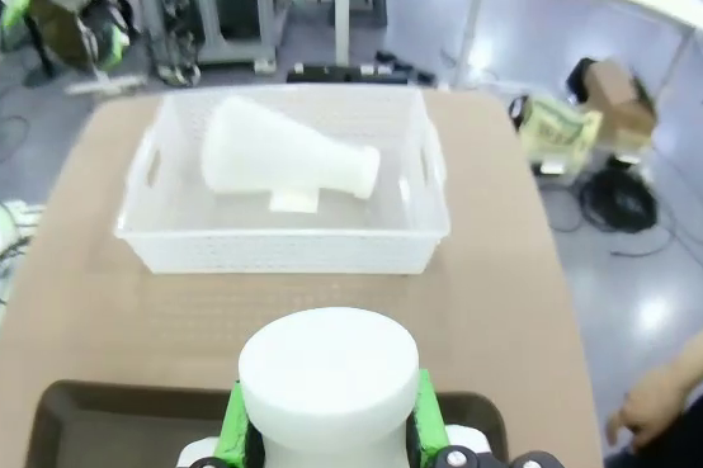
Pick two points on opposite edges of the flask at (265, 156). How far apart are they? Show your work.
Actual size ≈ 17.1 cm
Endpoints: (204, 137), (372, 190)
Size in pixels = √((372 - 204)² + (190 - 137)²) = 176 px
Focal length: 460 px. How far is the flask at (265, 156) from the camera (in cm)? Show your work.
Depth = focal length × actual size / size in pixels = 460 × 17.1 / 176 = 44.7 cm
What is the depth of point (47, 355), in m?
0.390
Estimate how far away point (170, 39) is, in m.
1.929
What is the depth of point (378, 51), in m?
2.145
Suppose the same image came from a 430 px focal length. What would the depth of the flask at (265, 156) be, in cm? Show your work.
Depth = focal length × actual size / size in pixels = 430 × 17.1 / 176 = 41.8 cm
